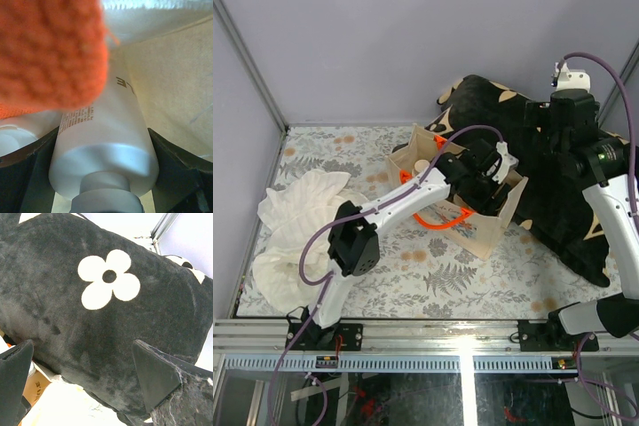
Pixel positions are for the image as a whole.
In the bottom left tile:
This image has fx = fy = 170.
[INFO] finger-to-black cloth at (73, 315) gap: 139 mm
